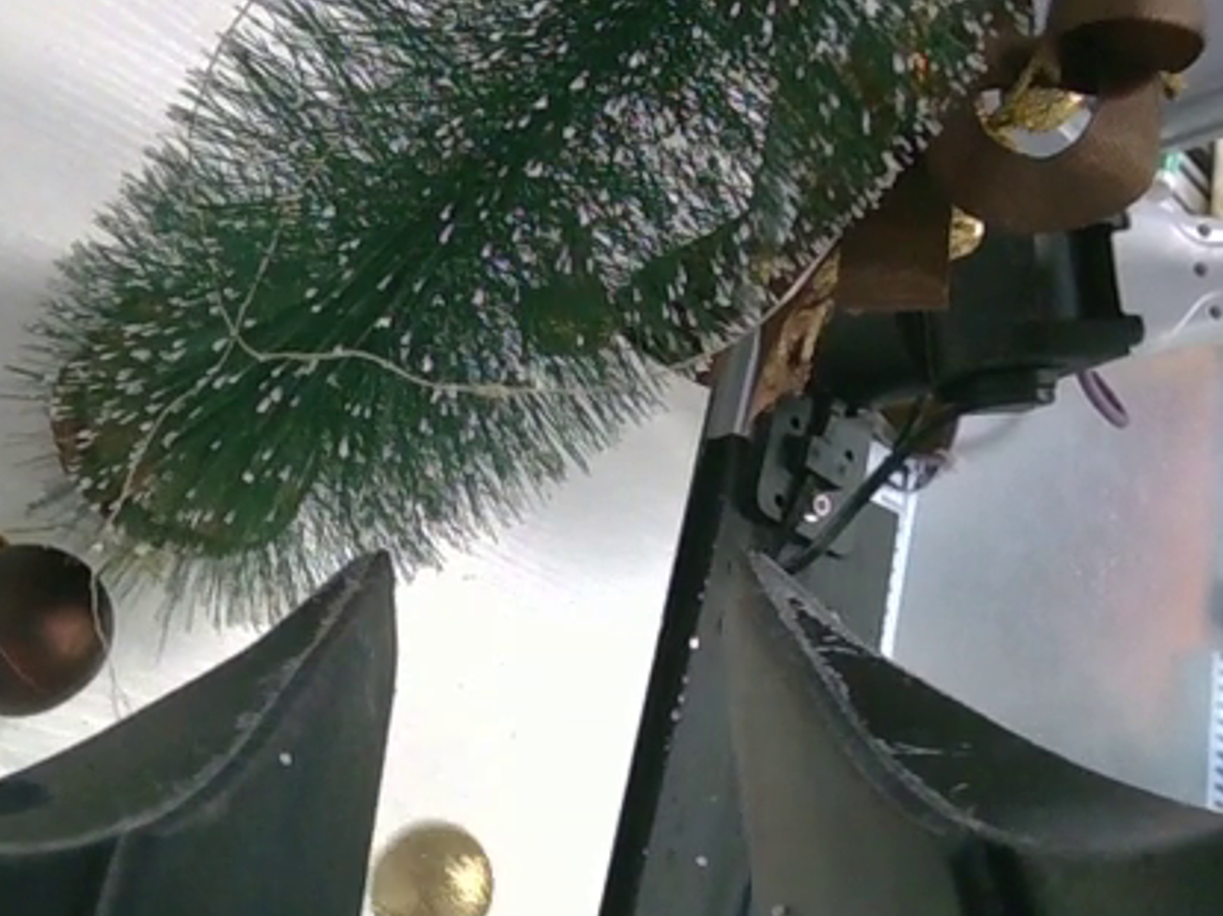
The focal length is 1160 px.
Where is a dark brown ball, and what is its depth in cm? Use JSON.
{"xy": [22, 622], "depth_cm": 30.7}
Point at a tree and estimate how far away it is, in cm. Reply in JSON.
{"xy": [626, 19], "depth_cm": 19.0}
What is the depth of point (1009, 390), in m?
0.468
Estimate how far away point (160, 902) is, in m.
0.064
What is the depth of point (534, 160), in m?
0.209
